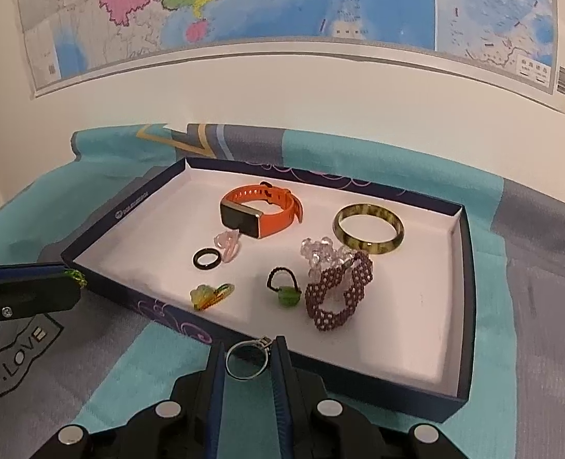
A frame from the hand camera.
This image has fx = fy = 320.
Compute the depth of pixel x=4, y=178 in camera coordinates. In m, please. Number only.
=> 0.871
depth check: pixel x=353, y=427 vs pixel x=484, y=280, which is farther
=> pixel x=484, y=280
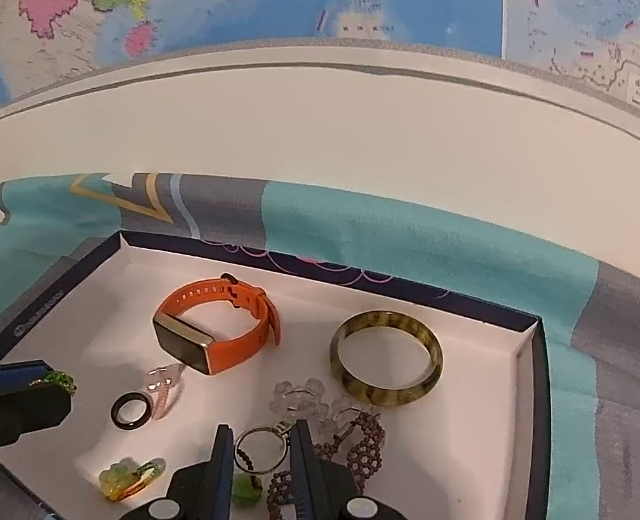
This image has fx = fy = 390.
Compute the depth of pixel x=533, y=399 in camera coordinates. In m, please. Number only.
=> 0.164
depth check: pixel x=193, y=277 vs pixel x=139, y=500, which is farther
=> pixel x=193, y=277
